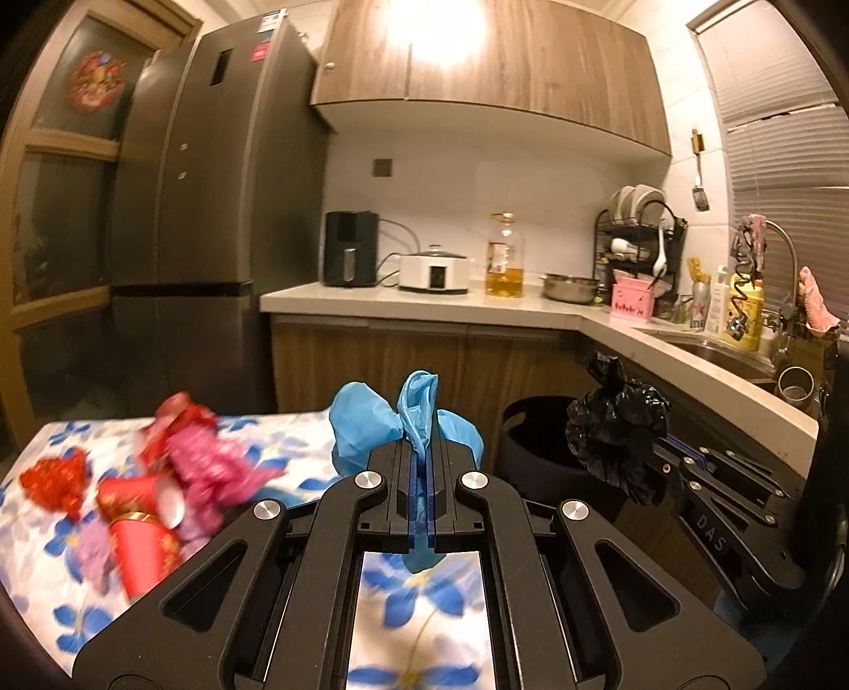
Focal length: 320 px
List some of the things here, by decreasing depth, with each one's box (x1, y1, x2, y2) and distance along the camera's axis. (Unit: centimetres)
1. cooking oil bottle: [486, 212, 524, 297]; 122.8 cm
2. metal pot: [543, 274, 599, 305]; 122.1 cm
3. black air fryer: [323, 211, 379, 287]; 116.8 cm
4. white rice cooker: [398, 245, 471, 294]; 113.4 cm
5. black dish rack: [594, 200, 688, 305]; 102.2 cm
6. gray refrigerator: [109, 11, 328, 415]; 73.7 cm
7. black trash bin: [494, 396, 627, 522]; 33.5 cm
8. red plastic bag: [136, 392, 218, 473]; 30.1 cm
9. pink plastic bag: [168, 425, 284, 535]; 22.0 cm

